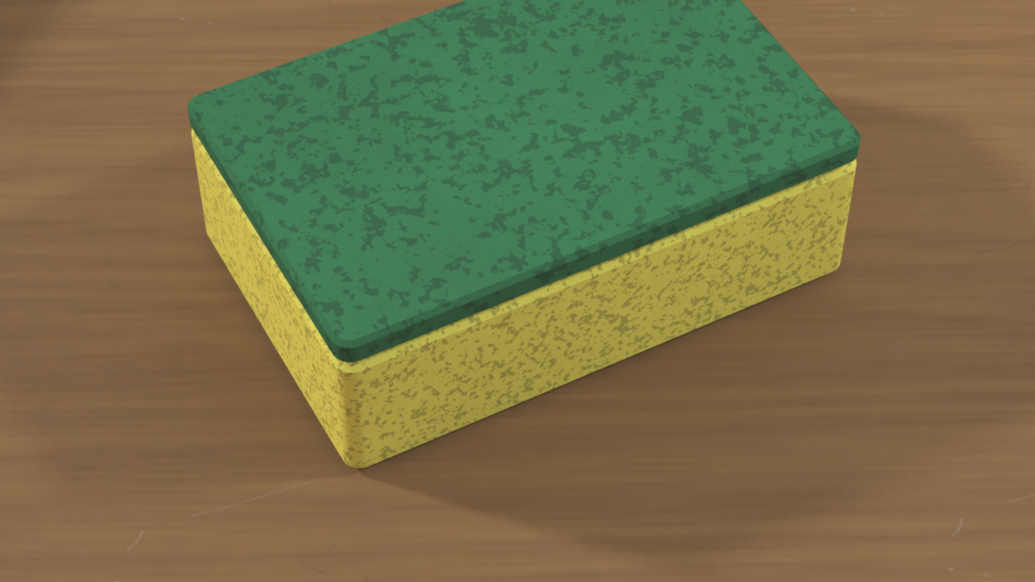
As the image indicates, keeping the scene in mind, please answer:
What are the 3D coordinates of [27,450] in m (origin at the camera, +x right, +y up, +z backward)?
(-0.095, -0.031, -0.436)

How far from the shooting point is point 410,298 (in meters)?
0.410

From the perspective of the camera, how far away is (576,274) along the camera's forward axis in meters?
0.423

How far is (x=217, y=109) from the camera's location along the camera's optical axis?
0.442 m

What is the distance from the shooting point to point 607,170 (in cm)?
43.1

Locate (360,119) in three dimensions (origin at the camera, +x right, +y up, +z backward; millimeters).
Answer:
(-31, 34, -440)

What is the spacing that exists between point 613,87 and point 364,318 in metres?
0.076

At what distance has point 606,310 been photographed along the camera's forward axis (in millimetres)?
434

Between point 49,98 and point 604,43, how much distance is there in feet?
0.427

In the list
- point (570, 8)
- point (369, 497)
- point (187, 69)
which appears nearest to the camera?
point (369, 497)

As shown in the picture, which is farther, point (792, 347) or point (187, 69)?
point (187, 69)

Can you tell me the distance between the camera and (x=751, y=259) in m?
0.446

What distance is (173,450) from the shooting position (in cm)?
43.6

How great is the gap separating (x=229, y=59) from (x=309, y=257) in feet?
0.349

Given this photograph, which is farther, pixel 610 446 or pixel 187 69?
pixel 187 69

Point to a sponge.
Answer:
(514, 200)

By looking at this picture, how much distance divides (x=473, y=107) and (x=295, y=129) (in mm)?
35

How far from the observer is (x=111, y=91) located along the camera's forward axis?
0.501 m
